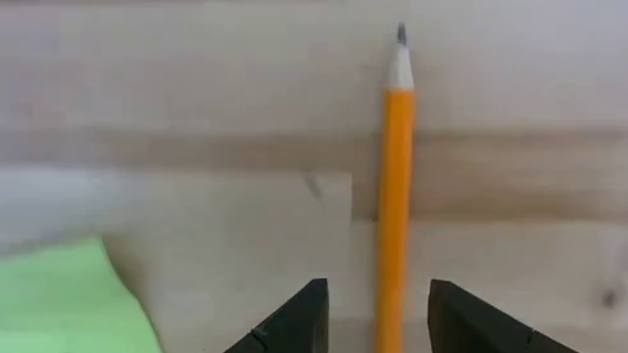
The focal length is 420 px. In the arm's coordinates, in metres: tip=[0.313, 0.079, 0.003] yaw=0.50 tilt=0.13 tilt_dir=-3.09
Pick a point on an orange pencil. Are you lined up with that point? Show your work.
Orange pencil: at (390, 232)
Going straight down, the gripper lands at: (388, 274)
Gap right in the image ~ 0.000 m
Gap up in the image ~ 0.014 m
Image right, in the arm's axes = (cos(yaw), sin(yaw)) = (cos(0.50), sin(0.50)) = (0.878, 0.479)
Image up, in the arm's axes = (-sin(yaw), cos(yaw)) = (-0.479, 0.878)
Move = gap right * image right + gap up * image up = 0.000 * (0.878, 0.479) + 0.014 * (-0.479, 0.878) = (-0.007, 0.012) m
Goal = tip + move = (0.313, 0.079) + (-0.007, 0.012) = (0.306, 0.091) m
Distance to move = sqrt((-0.007)**2 + 0.012**2) = 0.014 m
Lined up (within 0.02 m)? 0.014 < 0.02, so yes
